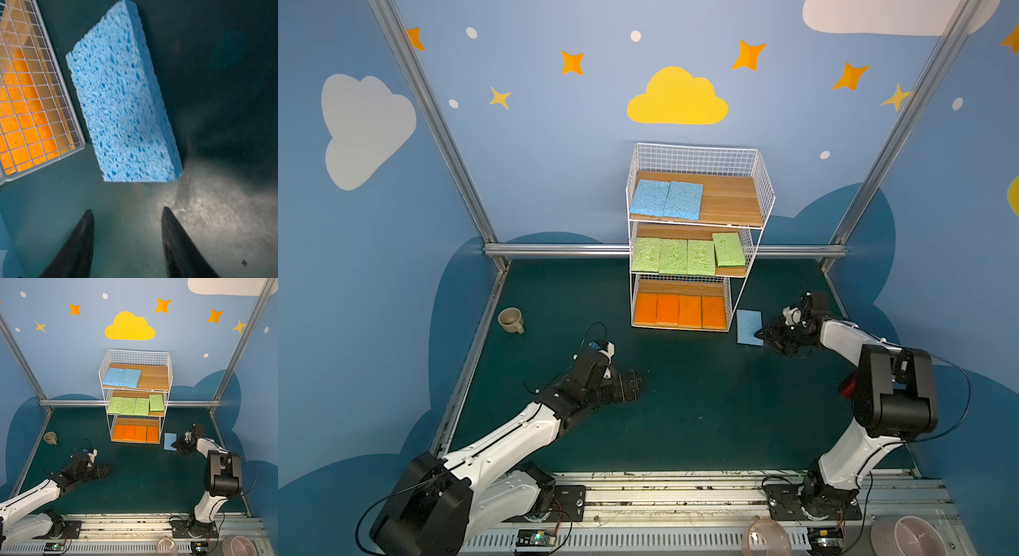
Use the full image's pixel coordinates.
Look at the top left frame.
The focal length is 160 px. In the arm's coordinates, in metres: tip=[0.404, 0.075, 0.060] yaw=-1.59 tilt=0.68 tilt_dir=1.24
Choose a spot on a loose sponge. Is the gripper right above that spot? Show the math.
Loose sponge: at (124, 106)
Going straight down, the gripper lands at: (157, 178)
Gap right in the image ≈ -0.022 m
Gap up in the image ≈ 0.058 m
Image right, in the arm's axes = (cos(yaw), sin(yaw)) = (cos(-1.59), sin(-1.59)) = (-0.019, -1.000)
Image up, in the arm's axes = (-sin(yaw), cos(yaw)) = (1.000, -0.019)
Move = gap right × image right + gap up × image up = -0.022 × (-0.019, -1.000) + 0.058 × (1.000, -0.019) = (0.058, 0.021) m
Goal = tip + move = (0.404, 0.075) + (0.058, 0.021) = (0.462, 0.096) m
Distance to move = √(0.058² + 0.021²) = 0.062 m
Lined up (within 0.02 m)? 0.062 ≥ 0.02, so no
